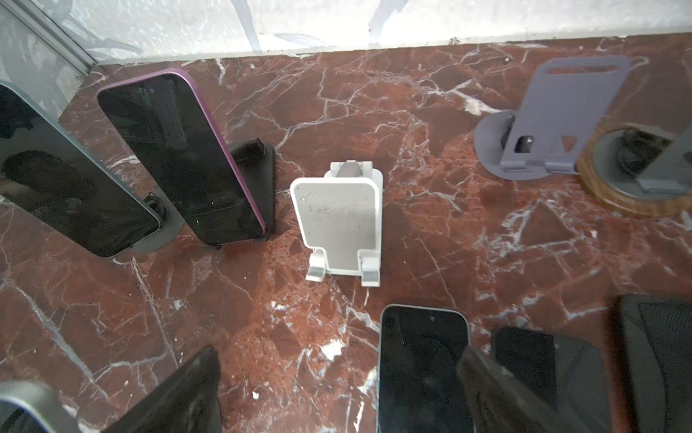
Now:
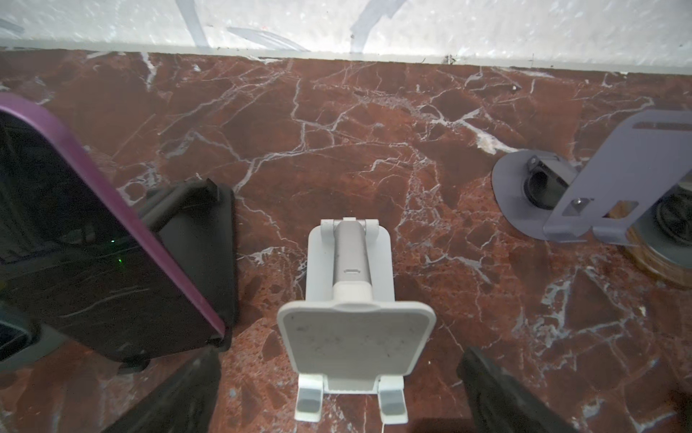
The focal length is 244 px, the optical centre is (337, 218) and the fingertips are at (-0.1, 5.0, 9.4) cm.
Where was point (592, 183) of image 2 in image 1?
[531, 122]
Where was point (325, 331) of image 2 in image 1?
[318, 201]
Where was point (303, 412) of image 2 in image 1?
[311, 275]
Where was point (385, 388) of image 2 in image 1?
[366, 268]
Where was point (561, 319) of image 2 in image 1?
[517, 237]
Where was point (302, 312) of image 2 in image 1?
[303, 183]
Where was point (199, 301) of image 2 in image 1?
[251, 200]
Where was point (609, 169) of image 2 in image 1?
[540, 109]
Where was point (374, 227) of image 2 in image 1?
[368, 166]
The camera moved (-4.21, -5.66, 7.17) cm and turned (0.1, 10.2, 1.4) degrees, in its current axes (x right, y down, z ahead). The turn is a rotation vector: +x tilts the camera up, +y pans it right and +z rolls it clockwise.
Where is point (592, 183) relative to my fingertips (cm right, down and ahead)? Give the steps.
Match in image 1: (531, 122)
Lens distortion: small
Corrected for the turn = (531, 122) rotated by (-0.1, -10.2, -1.4) degrees = (466, 129)
Shift in x = 466 - 592 = -126 px
Pixels from centre = 466 - 337 = 129 px
Depth = (focal length × move right - pixels from centre × move ahead) / shift = (244 × (-4.21) - 129 × 7.17) / (-126) = (-1027.24 - 924.93) / (-126) = -1952.17 / (-126) = 15.5 cm
Right of the camera ≈ 16.3 cm
Down from the camera ≈ -2.1 cm
Offset = (right, down, depth) - fingertips = (16.3, -2.1, 15.5) - (-0.1, 5.0, 9.4) = (16.4, -7.1, 6.1) cm
Between the fingers? no
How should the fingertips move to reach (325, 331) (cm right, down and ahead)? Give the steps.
Match in image 1: (318, 201)
Lens distortion: small
Corrected for the turn = (318, 201) rotated by (-0.1, -10.2, -1.4) degrees = (273, 202)
Shift in y = 202 - 331 = -129 px
Pixels from centre = 202 - 218 = -16 px
Depth = (focal length × move down - pixels from centre × move ahead) / shift = (244 × (-5.66) - (-16) × 7.17) / (-129) = (-1381.04 - (-114.72)) / (-129) = -1266.32 / (-129) = 9.8 cm
Right of the camera ≈ -0.4 cm
Down from the camera ≈ 4.2 cm
Offset = (right, down, depth) - fingertips = (-0.4, 4.2, 9.8) - (-0.1, 5.0, 9.4) = (-0.3, -0.8, 0.4) cm
Between the fingers? maybe
